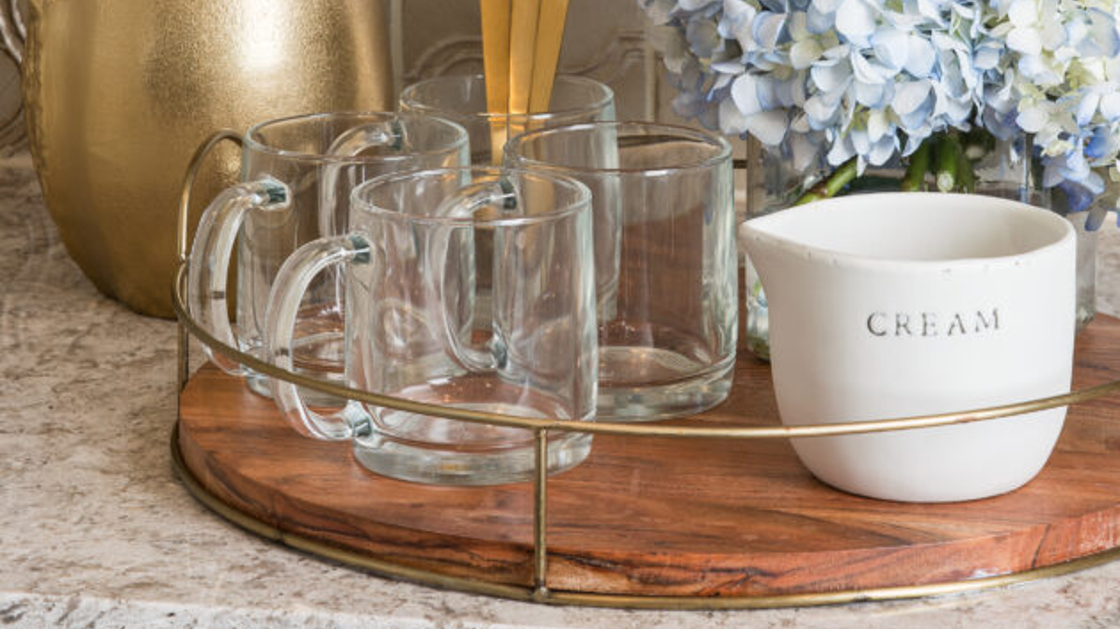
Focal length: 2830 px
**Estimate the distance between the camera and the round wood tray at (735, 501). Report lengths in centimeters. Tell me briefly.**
Maybe 93.3 cm.

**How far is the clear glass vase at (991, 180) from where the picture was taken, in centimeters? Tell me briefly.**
104.3 cm from the camera.

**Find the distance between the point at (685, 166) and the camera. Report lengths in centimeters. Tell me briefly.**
The camera is 101.1 cm from the point at (685, 166).

